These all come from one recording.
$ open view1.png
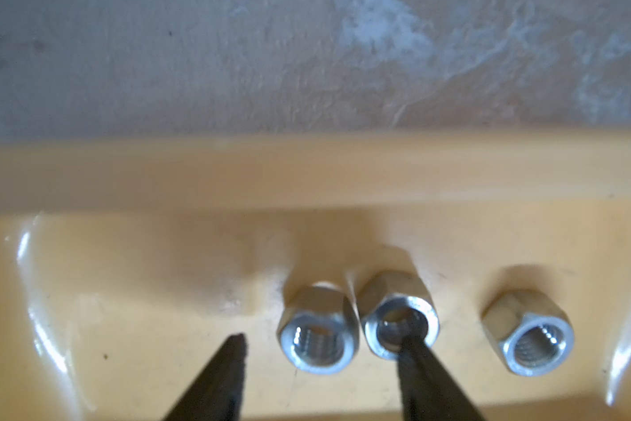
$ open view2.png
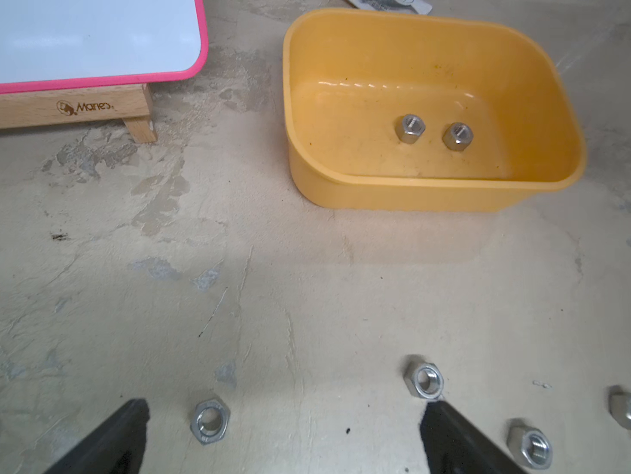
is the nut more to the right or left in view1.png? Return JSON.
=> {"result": "right"}
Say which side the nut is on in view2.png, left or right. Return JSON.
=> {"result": "left"}
